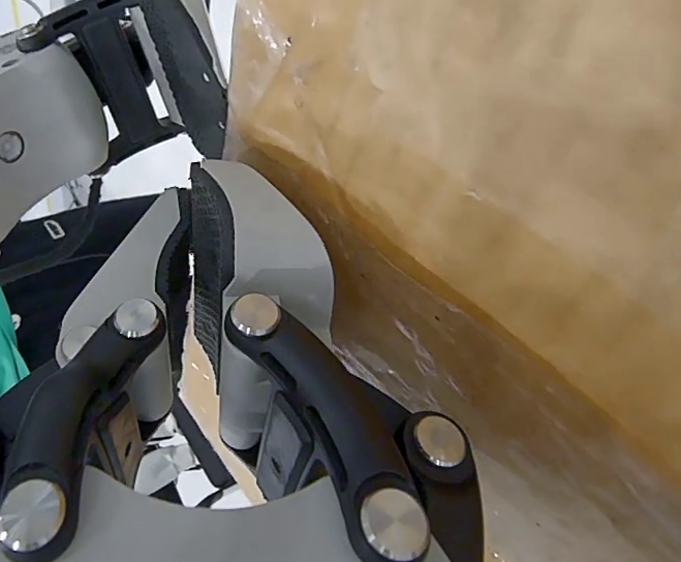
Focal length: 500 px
Relative to the camera, the spot at (295, 357) sits at a depth of 0.081 m.
Relative to the camera, the spot at (289, 374) sits at a depth of 0.080 m.
Relative to the camera, the spot at (22, 75) sits at a depth of 0.107 m.
Relative to the camera, the spot at (126, 100) sits at a depth of 0.131 m.
Relative to the camera, the spot at (461, 543) sits at a depth of 0.074 m.
Relative to the camera, the spot at (250, 392) sits at a depth of 0.088 m.
By my estimate, the spot at (320, 490) is 0.070 m from the camera.
The Euclidean distance from the spot at (461, 543) to the spot at (295, 357) measures 0.032 m.
